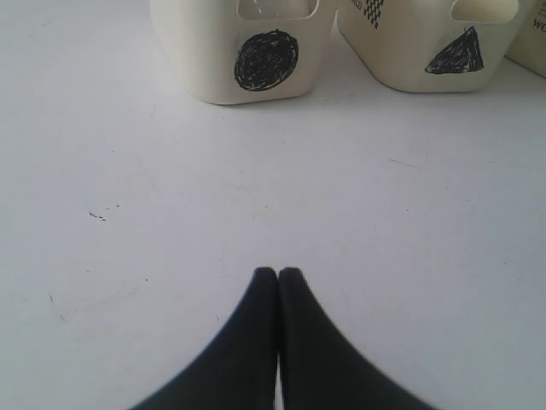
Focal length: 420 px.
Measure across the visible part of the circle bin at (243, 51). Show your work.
Actual size ≈ 18.5 cm
Edge pixels: (165, 52), (323, 52)
Apparent size = 323 − 165 = 158 px
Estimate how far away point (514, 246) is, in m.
0.366
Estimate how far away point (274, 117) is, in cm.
47.8
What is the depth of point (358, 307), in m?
0.294
